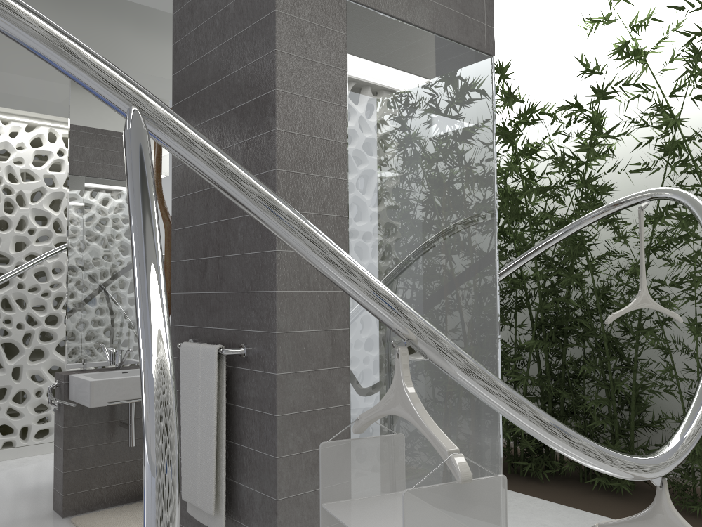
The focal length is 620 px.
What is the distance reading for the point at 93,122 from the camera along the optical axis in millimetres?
4040

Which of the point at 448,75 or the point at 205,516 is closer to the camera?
the point at 205,516

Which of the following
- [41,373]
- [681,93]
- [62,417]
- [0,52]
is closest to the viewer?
[62,417]

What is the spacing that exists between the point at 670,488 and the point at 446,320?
10.0 ft

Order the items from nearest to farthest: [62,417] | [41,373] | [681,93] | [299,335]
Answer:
1. [299,335]
2. [62,417]
3. [681,93]
4. [41,373]

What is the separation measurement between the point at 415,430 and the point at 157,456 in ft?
6.07

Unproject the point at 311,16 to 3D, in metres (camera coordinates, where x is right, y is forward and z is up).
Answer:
(-0.14, 2.17, 0.86)

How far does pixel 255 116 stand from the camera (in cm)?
215

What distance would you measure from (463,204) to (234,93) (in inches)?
41.6

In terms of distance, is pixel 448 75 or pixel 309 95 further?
pixel 448 75

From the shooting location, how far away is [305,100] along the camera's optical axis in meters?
2.13

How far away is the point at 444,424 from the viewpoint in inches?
99.3

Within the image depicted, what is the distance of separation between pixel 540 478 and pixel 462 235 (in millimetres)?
3152

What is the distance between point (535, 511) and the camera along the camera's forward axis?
419 cm

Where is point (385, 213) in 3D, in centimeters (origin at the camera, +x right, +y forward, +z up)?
(13, 236, 19)

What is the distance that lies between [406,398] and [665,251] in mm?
4175

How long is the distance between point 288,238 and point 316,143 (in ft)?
3.68

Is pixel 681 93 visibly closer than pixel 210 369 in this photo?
No

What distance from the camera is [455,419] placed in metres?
2.57

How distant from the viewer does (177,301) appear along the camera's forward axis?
258 centimetres

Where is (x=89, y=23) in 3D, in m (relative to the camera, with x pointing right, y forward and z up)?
(-2.47, 5.87, 2.26)

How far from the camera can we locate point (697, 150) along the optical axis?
493 centimetres

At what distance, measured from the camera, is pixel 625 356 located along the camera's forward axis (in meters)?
4.85
